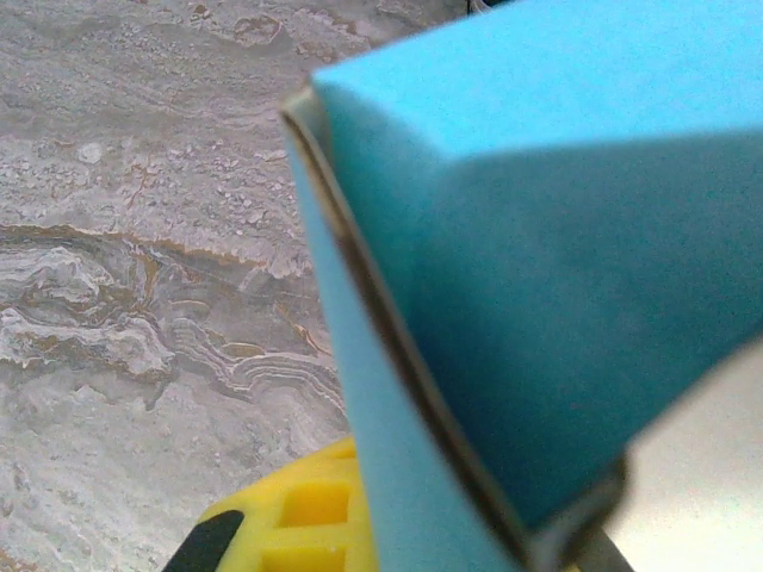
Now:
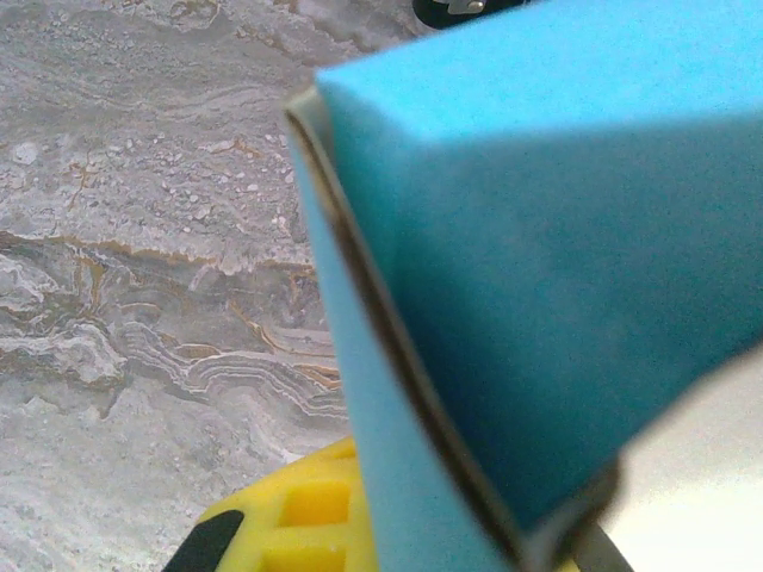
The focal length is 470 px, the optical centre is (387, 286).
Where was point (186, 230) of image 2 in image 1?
[239, 233]
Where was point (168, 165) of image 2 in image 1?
[225, 170]
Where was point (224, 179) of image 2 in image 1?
[278, 186]
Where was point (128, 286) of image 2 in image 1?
[180, 284]
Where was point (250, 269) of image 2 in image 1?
[299, 274]
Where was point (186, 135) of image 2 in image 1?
[243, 143]
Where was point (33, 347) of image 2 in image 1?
[86, 337]
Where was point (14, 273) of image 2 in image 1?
[73, 265]
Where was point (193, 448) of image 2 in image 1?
[234, 445]
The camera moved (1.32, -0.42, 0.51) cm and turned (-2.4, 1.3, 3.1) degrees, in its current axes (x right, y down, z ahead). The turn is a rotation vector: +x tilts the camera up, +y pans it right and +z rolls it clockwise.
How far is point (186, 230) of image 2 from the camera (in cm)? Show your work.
In image 1: (239, 233)
Lens distortion: small
Without the rotation = (239, 233) rotated by (2.4, -1.3, -3.1) degrees = (223, 221)
Shift in x = 223 - 186 = 37 px
Pixels from centre = 223 - 387 = -164 px
Depth = (focal length · move right - pixels from centre · move ahead) / shift = (470 · 1.32 - (-164) · 0.51) / 37 = (620.4 - (-83.64)) / 37 = 704.04 / 37 = 19.0 cm
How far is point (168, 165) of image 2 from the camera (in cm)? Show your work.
In image 1: (225, 170)
Lens distortion: small
Without the rotation = (225, 170) rotated by (2.4, -1.3, -3.1) degrees = (204, 157)
Shift in x = 204 - 168 = 36 px
Pixels from centre = 204 - 387 = -183 px
Depth = (focal length · move right - pixels from centre · move ahead) / shift = (470 · 1.32 - (-183) · 0.51) / 36 = (620.4 - (-93.33)) / 36 = 713.73 / 36 = 19.8 cm
